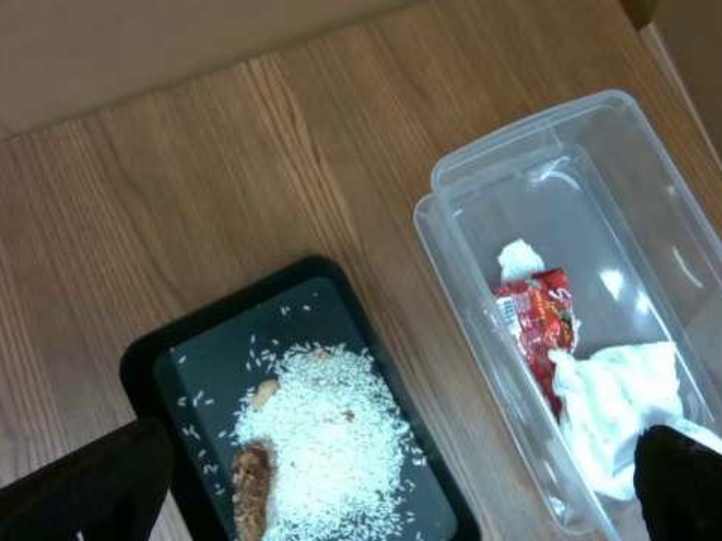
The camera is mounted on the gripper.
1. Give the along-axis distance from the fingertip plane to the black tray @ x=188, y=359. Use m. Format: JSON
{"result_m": 0.259}
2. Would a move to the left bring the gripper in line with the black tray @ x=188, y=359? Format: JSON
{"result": true}
